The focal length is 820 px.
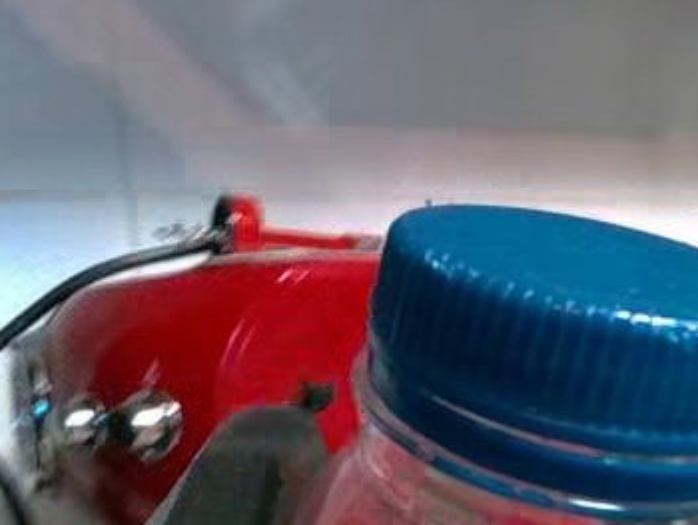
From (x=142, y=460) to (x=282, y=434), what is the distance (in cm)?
17.3

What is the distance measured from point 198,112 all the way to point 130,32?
0.053 metres

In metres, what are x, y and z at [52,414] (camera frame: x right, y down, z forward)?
(-0.095, 0.049, 0.261)

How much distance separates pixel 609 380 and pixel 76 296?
0.823ft

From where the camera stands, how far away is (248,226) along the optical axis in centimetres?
32.5

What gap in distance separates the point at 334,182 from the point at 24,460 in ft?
0.901

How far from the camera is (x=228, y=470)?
0.072 metres

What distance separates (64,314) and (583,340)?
0.813ft

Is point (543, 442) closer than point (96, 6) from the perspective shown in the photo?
Yes

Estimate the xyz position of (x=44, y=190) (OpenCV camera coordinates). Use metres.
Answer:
(-0.154, -0.035, 0.427)

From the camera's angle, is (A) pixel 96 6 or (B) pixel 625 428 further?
(A) pixel 96 6

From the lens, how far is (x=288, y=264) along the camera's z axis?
0.244 meters

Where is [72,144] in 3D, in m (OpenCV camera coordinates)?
(-0.142, -0.059, 0.436)

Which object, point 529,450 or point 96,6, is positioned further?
point 96,6

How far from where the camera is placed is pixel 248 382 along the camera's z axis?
0.760 feet

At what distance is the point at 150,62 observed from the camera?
18.06 inches

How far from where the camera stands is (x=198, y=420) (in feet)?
0.751

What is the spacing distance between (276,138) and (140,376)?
0.269 meters

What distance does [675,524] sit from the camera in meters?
0.059

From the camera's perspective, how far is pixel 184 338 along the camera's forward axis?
0.239m

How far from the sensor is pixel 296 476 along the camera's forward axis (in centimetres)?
7.4
